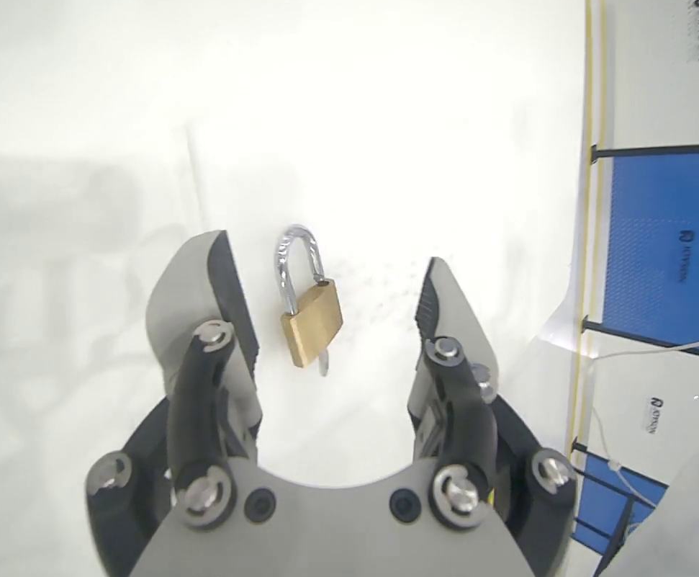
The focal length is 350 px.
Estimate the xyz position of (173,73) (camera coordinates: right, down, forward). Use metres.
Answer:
(-0.075, -0.091, 0.136)

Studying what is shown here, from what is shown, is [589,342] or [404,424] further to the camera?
[589,342]

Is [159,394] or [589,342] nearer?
[159,394]

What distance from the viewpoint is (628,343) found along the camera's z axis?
9.660ft

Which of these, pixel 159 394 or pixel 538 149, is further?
pixel 538 149

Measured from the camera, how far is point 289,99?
17.4 centimetres

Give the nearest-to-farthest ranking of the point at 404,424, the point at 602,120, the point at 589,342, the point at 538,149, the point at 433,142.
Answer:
the point at 433,142
the point at 404,424
the point at 538,149
the point at 602,120
the point at 589,342

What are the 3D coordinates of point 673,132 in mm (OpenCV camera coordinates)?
(2127, -1010, 2110)

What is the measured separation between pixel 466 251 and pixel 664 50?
2.852 m

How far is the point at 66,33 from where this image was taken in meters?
0.110

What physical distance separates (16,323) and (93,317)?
26 mm

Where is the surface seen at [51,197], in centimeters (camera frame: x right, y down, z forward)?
(-11.2, -3.4, 12.0)

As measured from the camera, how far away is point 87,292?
0.447 feet

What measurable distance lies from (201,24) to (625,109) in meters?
3.115

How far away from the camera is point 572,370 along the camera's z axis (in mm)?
3448

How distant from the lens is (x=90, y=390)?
146mm

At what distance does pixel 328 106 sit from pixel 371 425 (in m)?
0.243

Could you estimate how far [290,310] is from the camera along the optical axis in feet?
0.649

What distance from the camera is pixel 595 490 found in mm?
3691

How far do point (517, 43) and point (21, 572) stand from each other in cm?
50.6

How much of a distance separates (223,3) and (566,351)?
3708 millimetres

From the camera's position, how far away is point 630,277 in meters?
2.685

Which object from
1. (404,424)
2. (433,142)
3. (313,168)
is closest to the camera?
(313,168)
